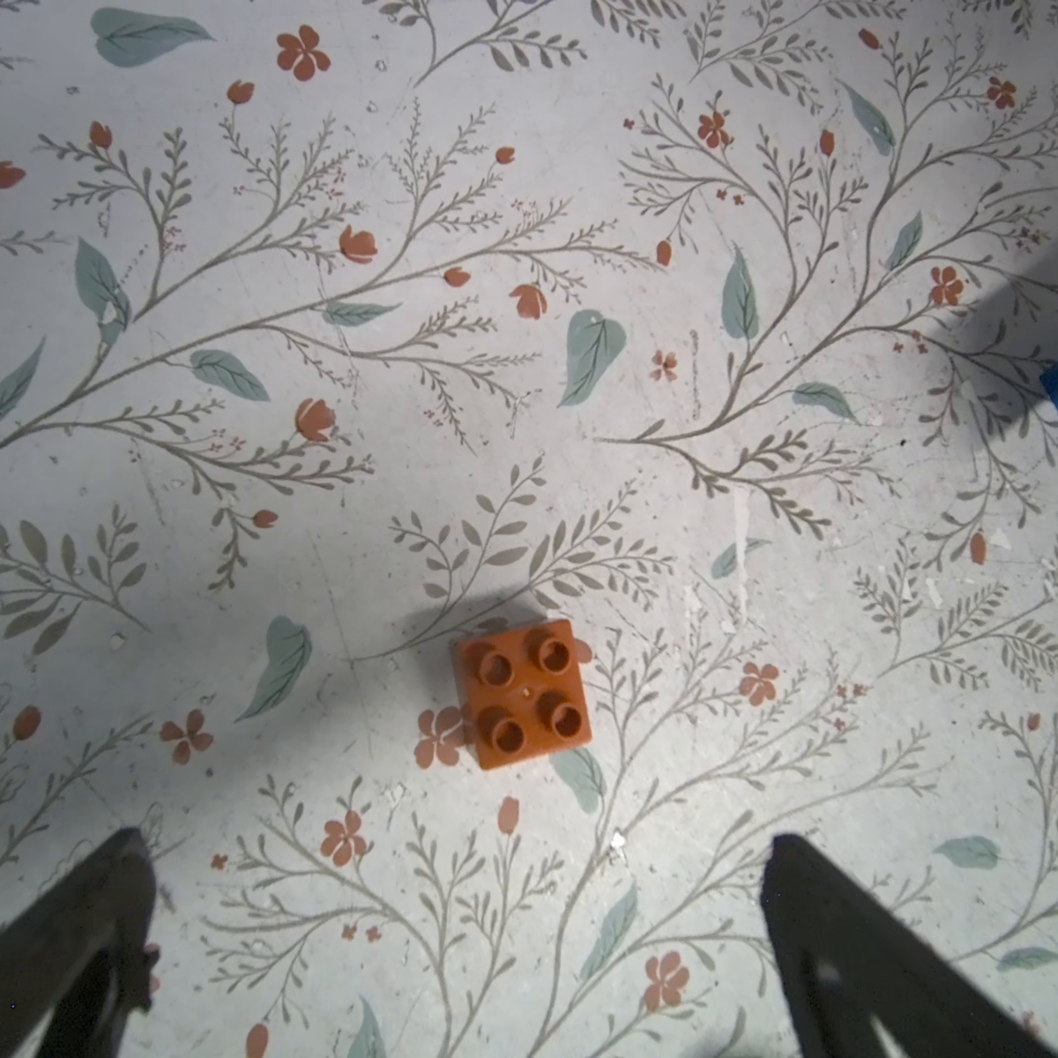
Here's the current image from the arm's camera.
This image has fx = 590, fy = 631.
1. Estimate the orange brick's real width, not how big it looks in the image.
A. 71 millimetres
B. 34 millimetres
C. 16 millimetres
B.
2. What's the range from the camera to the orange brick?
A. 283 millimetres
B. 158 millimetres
B.
